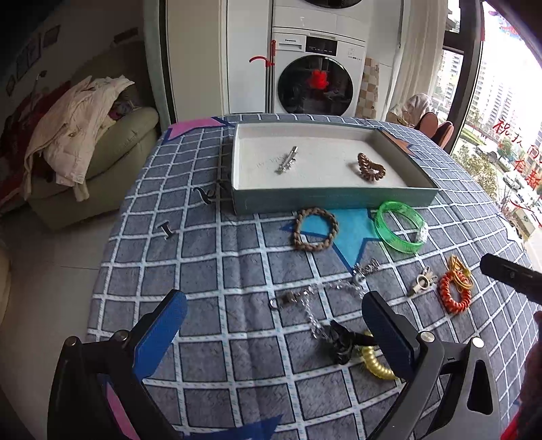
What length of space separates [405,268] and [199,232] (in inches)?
8.93

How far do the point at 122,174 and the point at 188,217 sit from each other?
0.809 m

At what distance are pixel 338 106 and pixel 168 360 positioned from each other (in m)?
1.513

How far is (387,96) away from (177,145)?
1.650m

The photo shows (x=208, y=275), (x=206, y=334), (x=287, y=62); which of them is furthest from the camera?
(x=287, y=62)

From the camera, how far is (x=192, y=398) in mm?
112

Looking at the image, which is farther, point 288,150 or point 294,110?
point 294,110

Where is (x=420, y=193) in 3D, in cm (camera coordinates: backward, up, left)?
(-23.5, 5.3, -20.5)

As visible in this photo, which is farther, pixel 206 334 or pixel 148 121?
pixel 148 121

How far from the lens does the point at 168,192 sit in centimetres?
26.2

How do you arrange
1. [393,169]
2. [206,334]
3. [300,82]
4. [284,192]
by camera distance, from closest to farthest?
[206,334] → [284,192] → [393,169] → [300,82]

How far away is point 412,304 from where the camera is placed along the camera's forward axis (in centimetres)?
16.3

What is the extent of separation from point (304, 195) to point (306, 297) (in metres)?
0.107

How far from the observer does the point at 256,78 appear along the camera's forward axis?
104.9cm

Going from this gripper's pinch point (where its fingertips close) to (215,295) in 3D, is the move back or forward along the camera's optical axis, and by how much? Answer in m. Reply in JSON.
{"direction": "forward", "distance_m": 0.040}

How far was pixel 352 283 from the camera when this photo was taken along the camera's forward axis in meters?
0.180

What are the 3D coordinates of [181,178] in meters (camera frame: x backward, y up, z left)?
(-0.282, 0.078, 0.136)

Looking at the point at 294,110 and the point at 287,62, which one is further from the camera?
the point at 294,110

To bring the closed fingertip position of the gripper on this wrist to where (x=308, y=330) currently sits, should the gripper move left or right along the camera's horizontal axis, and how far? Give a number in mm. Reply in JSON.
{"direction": "right", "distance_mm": 28}

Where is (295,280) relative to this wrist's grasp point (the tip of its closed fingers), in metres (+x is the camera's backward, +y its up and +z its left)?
(-0.052, -0.009, -0.020)

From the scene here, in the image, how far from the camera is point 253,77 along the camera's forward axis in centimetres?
104.1

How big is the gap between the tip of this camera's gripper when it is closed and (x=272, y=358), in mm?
61

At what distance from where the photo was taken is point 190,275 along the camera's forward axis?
0.183 metres

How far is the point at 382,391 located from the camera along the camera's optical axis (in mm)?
113

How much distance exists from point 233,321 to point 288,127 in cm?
34.2

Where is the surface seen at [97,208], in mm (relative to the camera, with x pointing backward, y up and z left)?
(-799, 122, 922)

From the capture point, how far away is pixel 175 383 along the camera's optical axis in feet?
0.389
